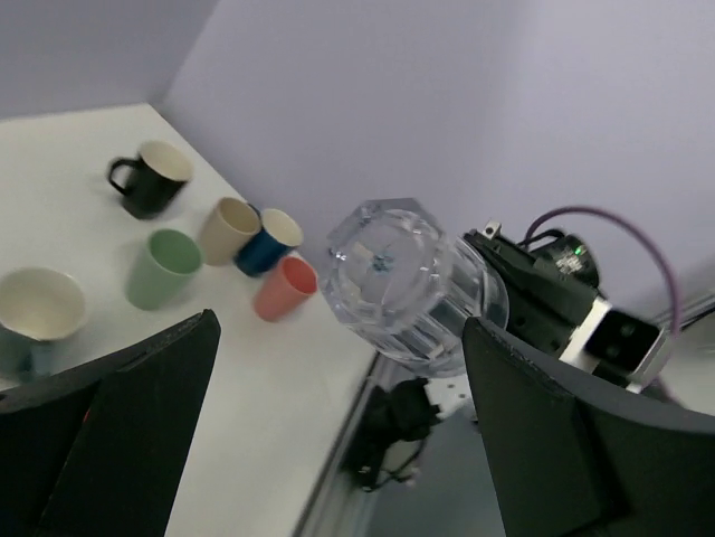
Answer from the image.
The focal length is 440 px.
In the real world, the longest dimension of the black mug at 162,170 is about 11.6 centimeters.
Measured from the camera, the beige cup at 231,224 is 74.0 centimeters away.
The black mug at 162,170 has a width of 8.2 centimeters.
